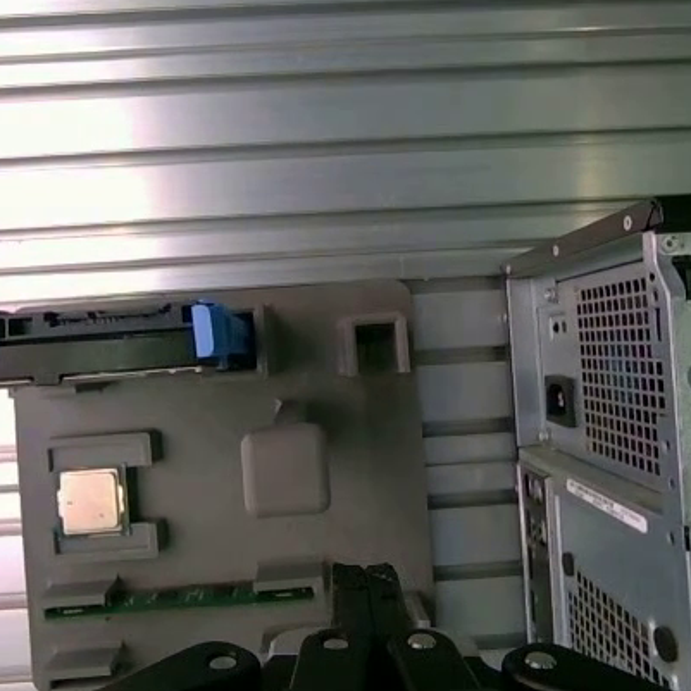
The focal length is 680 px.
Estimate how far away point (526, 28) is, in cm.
38.4
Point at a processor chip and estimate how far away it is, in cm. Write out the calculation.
Location: (90, 493)
Opposite edges: (59, 502), (123, 502)
Size in the image = 123 - 59 = 64 px
Physical size ≈ 3.3 cm
Distance from the camera = focal length · physical size / size in the image = 680 · 3.3 / 64 = 35.1 cm
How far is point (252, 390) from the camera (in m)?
0.366
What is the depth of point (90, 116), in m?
0.376
